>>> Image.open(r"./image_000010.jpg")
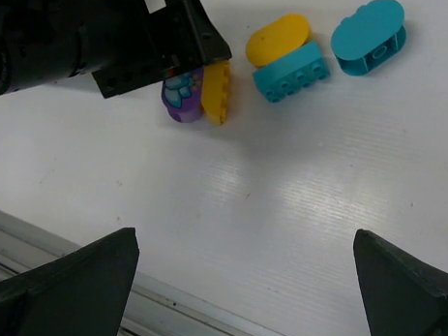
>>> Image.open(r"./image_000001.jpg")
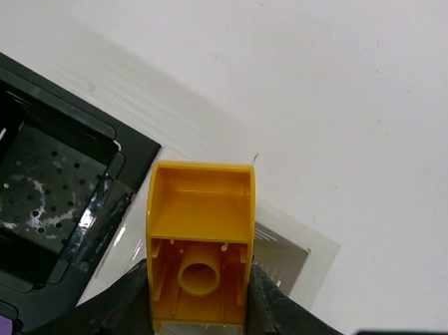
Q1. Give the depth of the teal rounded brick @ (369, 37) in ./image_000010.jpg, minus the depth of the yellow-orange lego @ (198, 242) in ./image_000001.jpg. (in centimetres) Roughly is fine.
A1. 18

